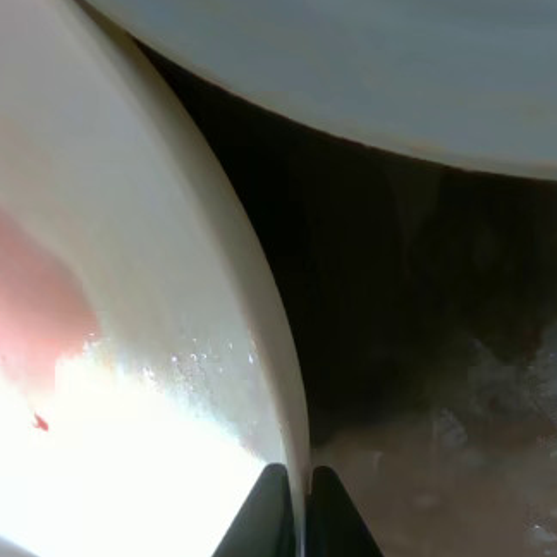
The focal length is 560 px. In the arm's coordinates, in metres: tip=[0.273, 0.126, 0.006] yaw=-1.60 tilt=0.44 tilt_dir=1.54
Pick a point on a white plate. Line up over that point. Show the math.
White plate: pixel (6, 506)
Going straight down, the gripper lands at: (330, 440)
Gap right in the image ≈ -0.095 m
Gap up in the image ≈ -0.053 m
Image right, in the arm's axes = (cos(yaw), sin(yaw)) = (cos(-1.60), sin(-1.60)) = (-0.029, -1.000)
Image up, in the arm's axes = (-sin(yaw), cos(yaw)) = (1.000, -0.029)
Move = gap right × image right + gap up × image up = -0.095 × (-0.029, -1.000) + (-0.053) × (1.000, -0.029) = (-0.050, 0.097) m
Goal = tip + move = (0.273, 0.126) + (-0.050, 0.097) = (0.223, 0.223) m
Distance to move = √((-0.050)² + 0.097²) = 0.109 m
Lined up already (within 0.02 m)? 0.109 ≥ 0.02, so no
